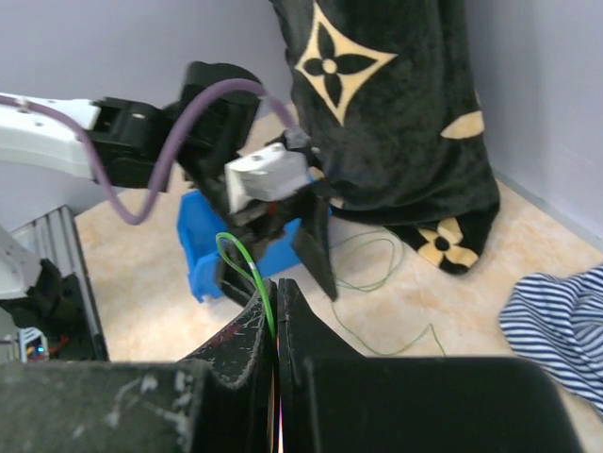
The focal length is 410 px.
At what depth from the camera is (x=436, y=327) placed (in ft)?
1.868

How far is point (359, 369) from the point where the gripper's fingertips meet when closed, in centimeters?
11.7

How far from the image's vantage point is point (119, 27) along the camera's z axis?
0.723m

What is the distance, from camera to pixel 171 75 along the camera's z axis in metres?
0.825

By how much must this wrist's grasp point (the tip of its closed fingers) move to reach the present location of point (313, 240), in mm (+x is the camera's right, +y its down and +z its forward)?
(19, -8, 251)

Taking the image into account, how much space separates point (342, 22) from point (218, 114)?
0.268m

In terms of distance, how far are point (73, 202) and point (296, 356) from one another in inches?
37.77

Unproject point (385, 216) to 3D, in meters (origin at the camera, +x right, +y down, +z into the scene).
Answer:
(0.137, -0.016, 0.667)

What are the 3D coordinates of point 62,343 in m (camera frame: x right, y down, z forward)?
(-0.389, 0.191, 0.646)

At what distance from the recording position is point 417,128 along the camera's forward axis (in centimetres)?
57.2

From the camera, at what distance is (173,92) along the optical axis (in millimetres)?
852

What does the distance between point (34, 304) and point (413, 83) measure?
0.617 metres

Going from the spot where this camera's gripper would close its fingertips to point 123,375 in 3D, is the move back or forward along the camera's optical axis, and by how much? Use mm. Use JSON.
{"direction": "back", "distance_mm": 116}

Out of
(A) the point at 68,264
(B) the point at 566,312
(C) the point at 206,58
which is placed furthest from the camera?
(C) the point at 206,58

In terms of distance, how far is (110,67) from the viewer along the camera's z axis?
757mm

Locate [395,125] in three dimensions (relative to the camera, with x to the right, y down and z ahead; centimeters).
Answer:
(12.8, -13.8, 56.3)

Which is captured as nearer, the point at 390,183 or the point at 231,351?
the point at 231,351

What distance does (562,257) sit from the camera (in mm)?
599

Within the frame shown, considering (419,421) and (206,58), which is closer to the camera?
(419,421)

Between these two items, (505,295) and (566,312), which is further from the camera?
(505,295)

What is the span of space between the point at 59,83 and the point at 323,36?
506mm

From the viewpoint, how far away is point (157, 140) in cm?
37.5

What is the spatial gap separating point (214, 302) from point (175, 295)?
0.074 m

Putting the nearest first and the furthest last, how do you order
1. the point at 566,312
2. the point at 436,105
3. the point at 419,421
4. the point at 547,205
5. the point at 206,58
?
1. the point at 419,421
2. the point at 566,312
3. the point at 436,105
4. the point at 547,205
5. the point at 206,58

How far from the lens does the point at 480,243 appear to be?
610mm

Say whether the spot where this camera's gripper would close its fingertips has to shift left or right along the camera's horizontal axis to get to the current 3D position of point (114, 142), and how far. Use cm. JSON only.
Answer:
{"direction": "left", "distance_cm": 15.7}

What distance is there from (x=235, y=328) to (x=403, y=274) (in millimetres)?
563
